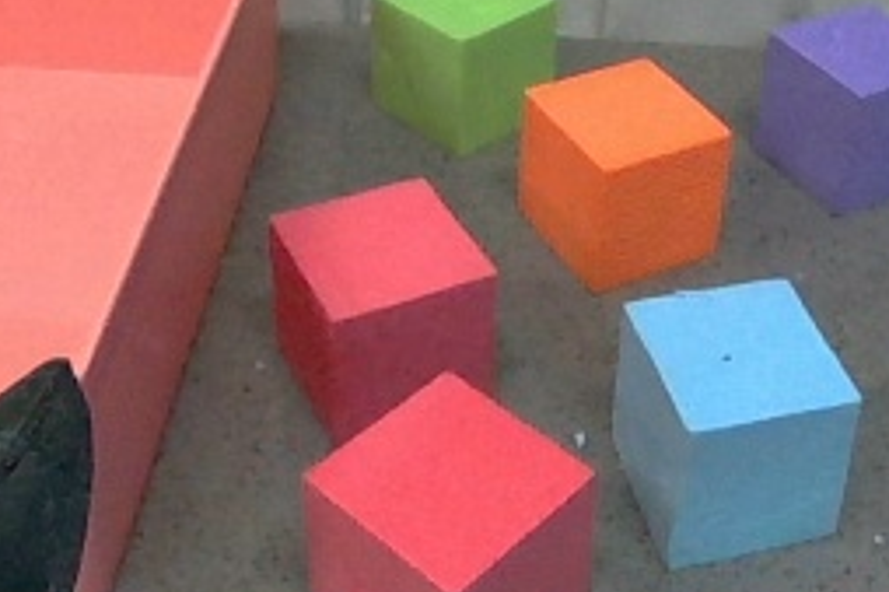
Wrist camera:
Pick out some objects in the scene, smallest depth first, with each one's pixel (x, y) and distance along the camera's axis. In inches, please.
- light blue cube: [736, 418], 16.0 in
- pink cube: [379, 296], 17.7 in
- orange cube: [624, 173], 20.6 in

